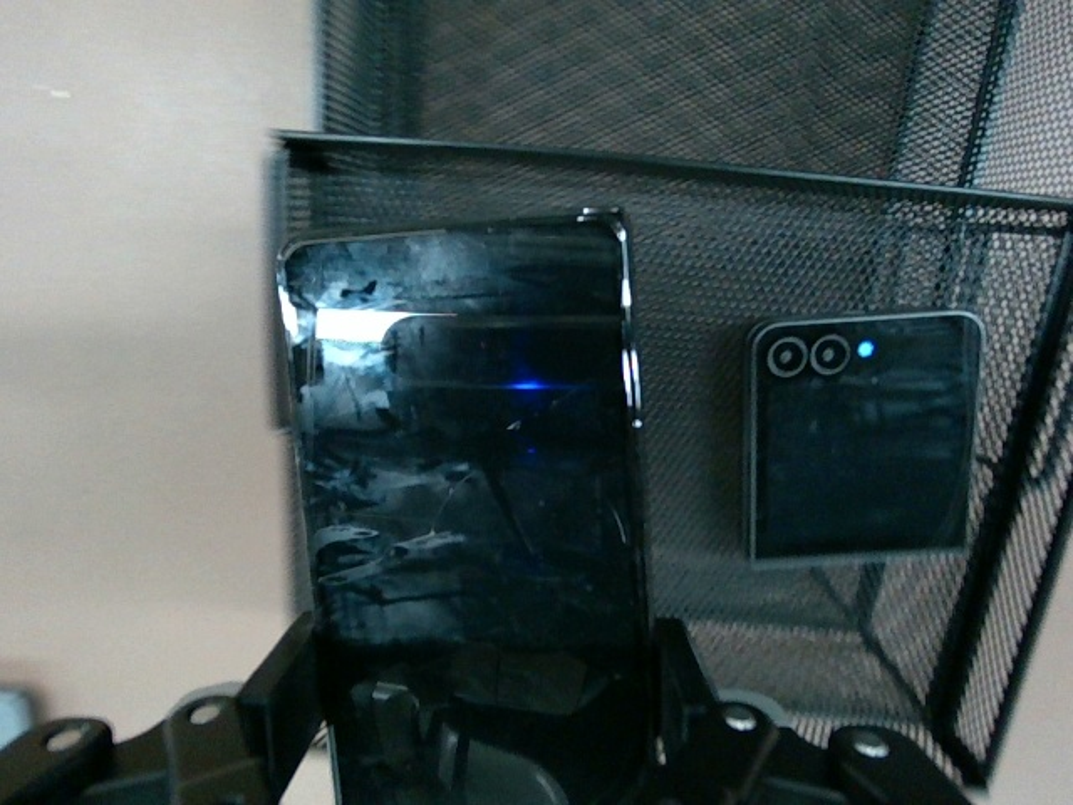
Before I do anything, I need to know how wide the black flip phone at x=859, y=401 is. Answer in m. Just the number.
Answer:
0.073
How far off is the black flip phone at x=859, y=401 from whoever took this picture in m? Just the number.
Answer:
0.204
